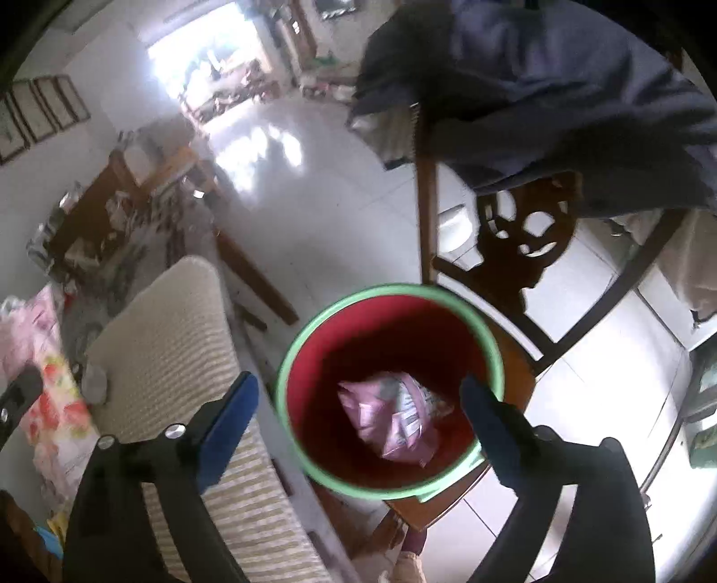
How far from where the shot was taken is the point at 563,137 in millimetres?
175

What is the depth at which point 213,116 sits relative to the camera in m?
3.875

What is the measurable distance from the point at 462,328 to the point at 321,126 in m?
2.648

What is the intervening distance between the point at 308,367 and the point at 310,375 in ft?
0.045

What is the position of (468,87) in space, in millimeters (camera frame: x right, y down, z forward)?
(117, -230, 210)

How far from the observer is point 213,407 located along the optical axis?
0.080 meters

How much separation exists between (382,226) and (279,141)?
1793 millimetres

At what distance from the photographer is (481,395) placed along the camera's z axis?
91 mm

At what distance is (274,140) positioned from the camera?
7.799ft

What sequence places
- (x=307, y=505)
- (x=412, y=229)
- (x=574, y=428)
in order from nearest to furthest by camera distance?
(x=307, y=505), (x=574, y=428), (x=412, y=229)

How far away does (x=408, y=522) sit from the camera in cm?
37.0

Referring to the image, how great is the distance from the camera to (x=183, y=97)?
3.119m

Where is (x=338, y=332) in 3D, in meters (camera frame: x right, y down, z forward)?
(-0.028, 0.040, 0.367)

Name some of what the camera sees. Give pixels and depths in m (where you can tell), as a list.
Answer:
- floral bag (53, 395)
- pink wrapper (395, 422)
- blue jacket (559, 90)
- wooden chair seat (443, 498): 0.382 m

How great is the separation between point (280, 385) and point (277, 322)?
3.148ft

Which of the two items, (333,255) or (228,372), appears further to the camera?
(333,255)

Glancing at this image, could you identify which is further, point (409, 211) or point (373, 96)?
point (409, 211)

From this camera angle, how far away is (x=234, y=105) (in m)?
3.857
